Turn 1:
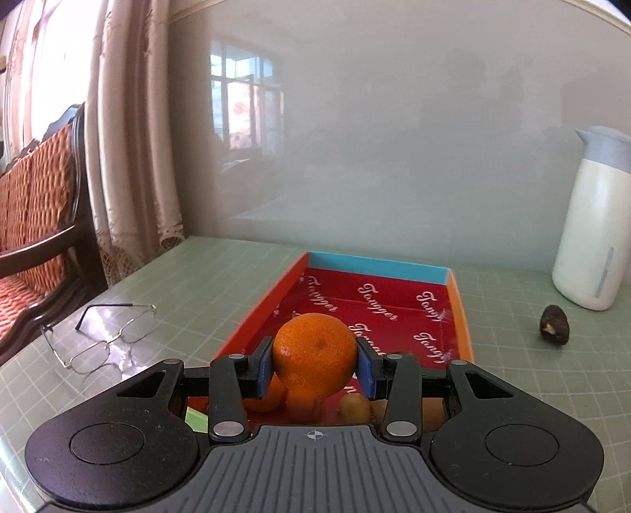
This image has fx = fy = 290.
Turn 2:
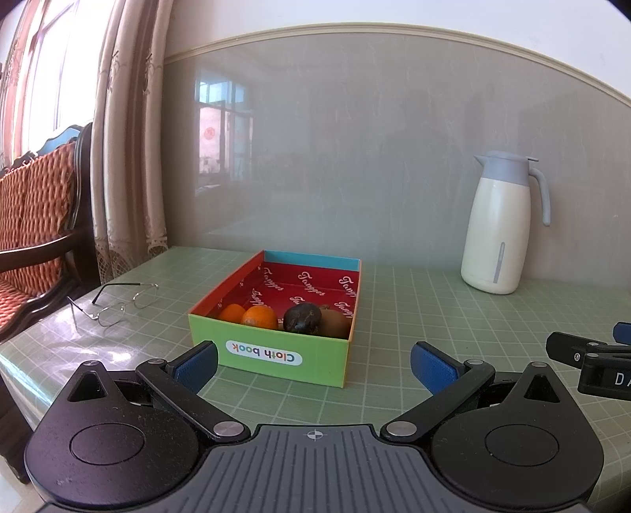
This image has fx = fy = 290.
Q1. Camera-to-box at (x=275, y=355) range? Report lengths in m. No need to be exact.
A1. 0.28 meters

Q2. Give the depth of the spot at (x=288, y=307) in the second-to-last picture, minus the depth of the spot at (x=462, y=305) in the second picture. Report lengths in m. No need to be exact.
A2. -0.15 meters

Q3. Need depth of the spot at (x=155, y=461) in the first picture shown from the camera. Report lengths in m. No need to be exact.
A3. 0.04 meters

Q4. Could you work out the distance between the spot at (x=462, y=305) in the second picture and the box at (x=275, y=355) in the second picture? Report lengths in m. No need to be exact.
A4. 0.35 meters

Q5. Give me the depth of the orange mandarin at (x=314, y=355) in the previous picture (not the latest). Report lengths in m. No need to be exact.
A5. 0.12 meters

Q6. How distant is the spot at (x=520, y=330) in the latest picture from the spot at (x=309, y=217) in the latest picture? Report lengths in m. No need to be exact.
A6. 0.51 meters

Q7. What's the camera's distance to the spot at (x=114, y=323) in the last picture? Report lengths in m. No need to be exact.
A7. 0.36 meters

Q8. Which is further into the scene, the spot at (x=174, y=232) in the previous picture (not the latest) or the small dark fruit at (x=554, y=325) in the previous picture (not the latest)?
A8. The spot at (x=174, y=232) in the previous picture (not the latest)

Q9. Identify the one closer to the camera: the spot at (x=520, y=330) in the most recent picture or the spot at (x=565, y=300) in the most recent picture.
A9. The spot at (x=520, y=330) in the most recent picture

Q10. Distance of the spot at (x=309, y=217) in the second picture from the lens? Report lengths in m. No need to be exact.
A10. 0.69 meters

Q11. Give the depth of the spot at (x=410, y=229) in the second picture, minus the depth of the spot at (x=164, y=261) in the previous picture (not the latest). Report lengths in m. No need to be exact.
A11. 0.15 meters

